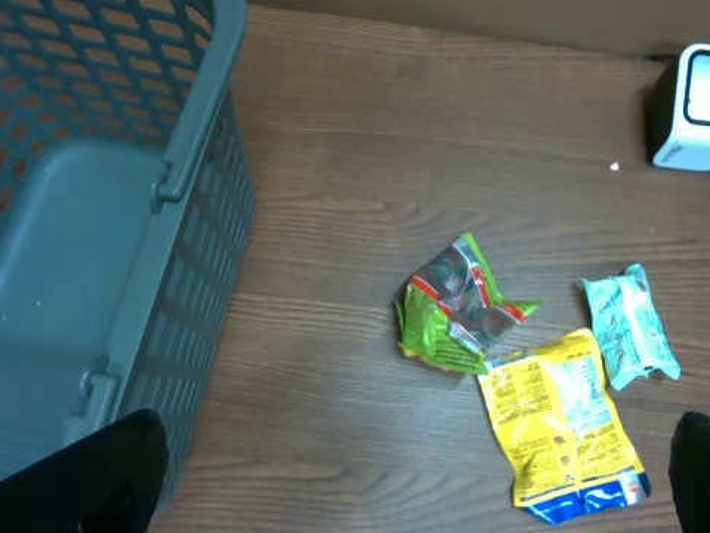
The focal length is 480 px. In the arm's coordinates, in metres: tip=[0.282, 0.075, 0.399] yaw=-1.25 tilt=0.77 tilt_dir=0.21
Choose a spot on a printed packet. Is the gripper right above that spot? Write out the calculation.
Printed packet: at (457, 316)
Going straight down, the gripper lands at: (367, 421)
Error right in the picture ≈ 0.084 m
Error up in the picture ≈ 0.101 m
Picture right, in the arm's axes = (cos(yaw), sin(yaw)) = (cos(-1.25), sin(-1.25)) = (0.315, -0.949)
Picture up, in the arm's axes = (-sin(yaw), cos(yaw)) = (0.949, 0.315)
Move = error right × picture right + error up × picture up = 0.084 × (0.315, -0.949) + 0.101 × (0.949, 0.315) = (0.122, -0.048) m
Target = tip + move = (0.282, 0.075) + (0.122, -0.048) = (0.404, 0.027) m
Length of the move = √(0.122² + (-0.048)²) = 0.131 m
Lined up (within 0.02 m)? 0.131 ≥ 0.02, so no
